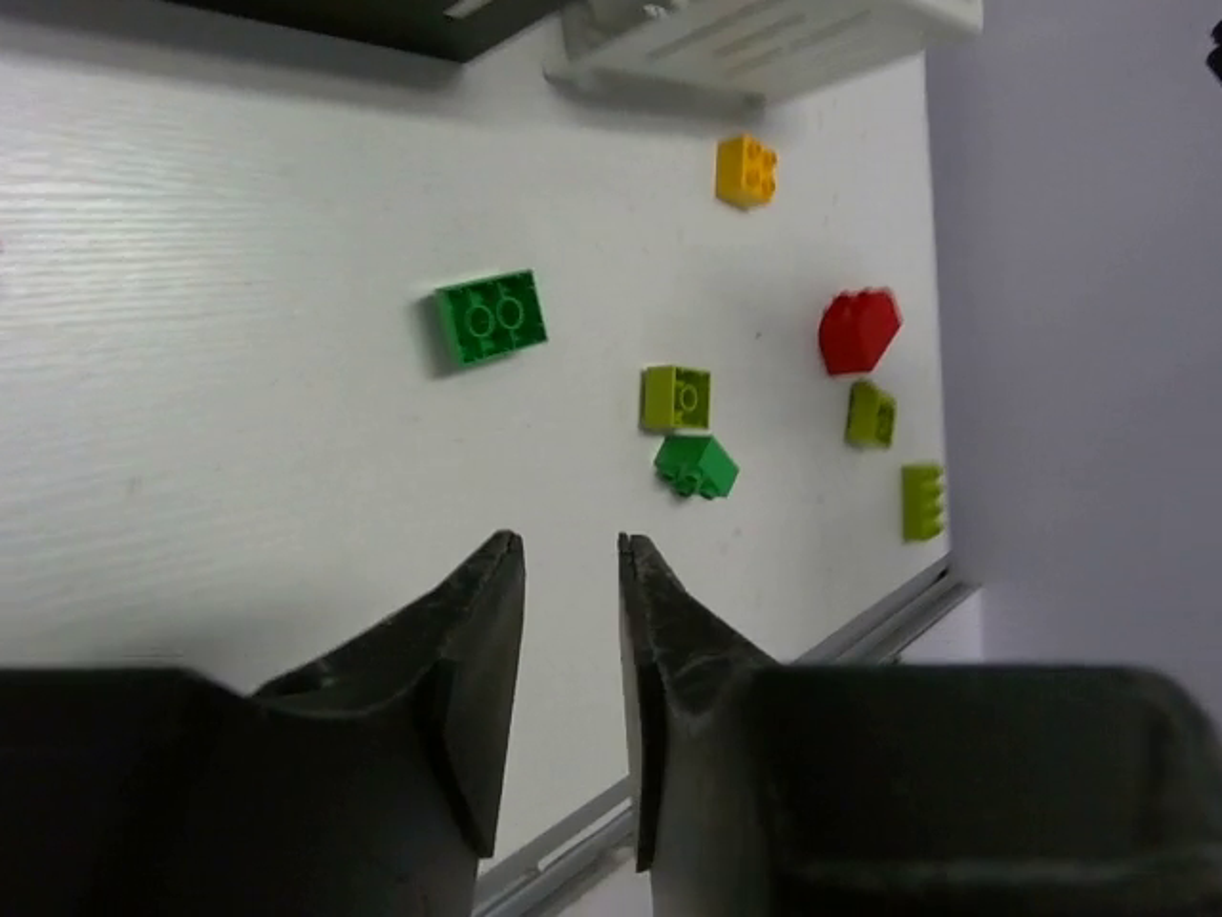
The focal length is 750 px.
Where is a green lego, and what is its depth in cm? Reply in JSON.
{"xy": [489, 316], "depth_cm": 30.7}
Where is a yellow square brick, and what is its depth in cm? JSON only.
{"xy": [745, 161], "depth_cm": 42.9}
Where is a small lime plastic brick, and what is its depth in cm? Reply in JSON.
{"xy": [919, 478], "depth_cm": 62.3}
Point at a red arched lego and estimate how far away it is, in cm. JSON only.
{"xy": [860, 325], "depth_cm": 50.7}
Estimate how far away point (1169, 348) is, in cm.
60.5
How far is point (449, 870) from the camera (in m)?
0.085
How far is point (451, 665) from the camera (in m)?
0.084
